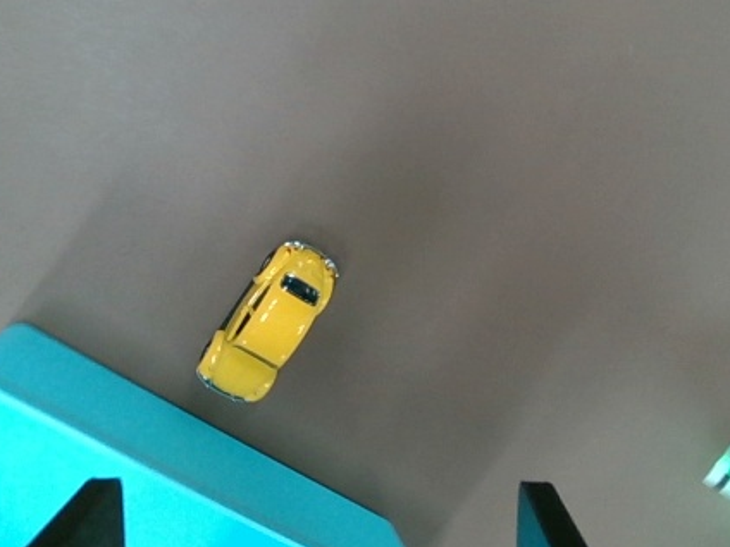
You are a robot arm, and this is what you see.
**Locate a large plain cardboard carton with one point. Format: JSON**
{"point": null}

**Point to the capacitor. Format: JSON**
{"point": null}

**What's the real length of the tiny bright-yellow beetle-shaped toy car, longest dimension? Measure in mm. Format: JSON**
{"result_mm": 100}

